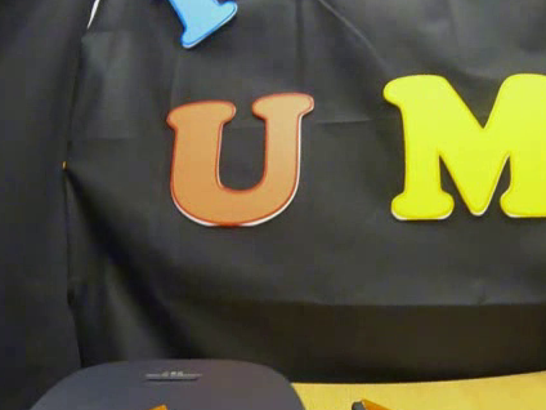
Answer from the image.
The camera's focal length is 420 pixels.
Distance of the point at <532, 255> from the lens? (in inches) 22.9 inches
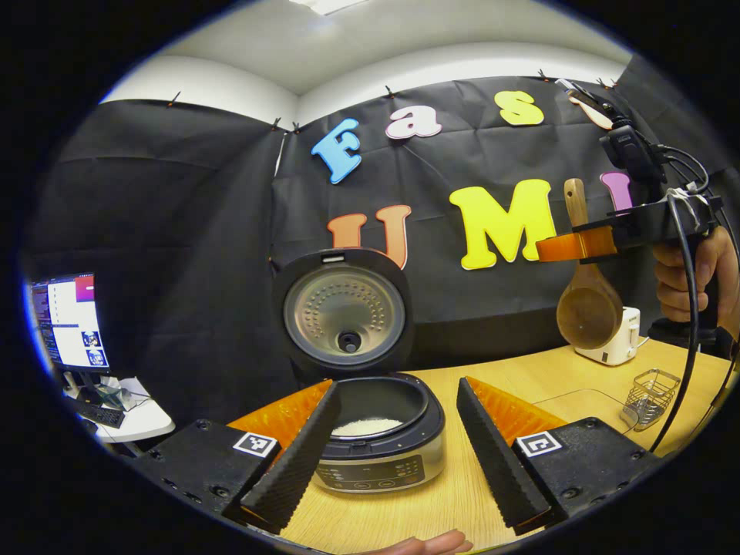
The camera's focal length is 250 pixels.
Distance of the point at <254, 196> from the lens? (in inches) 35.9 inches
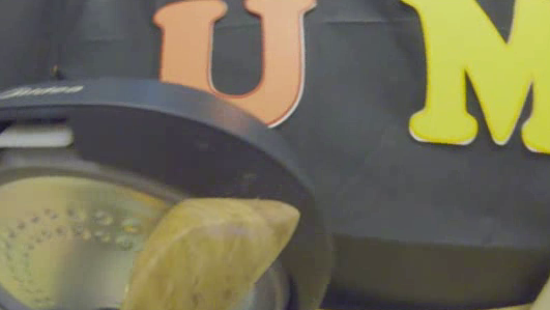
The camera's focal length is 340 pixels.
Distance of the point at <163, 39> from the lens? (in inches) 25.1 inches
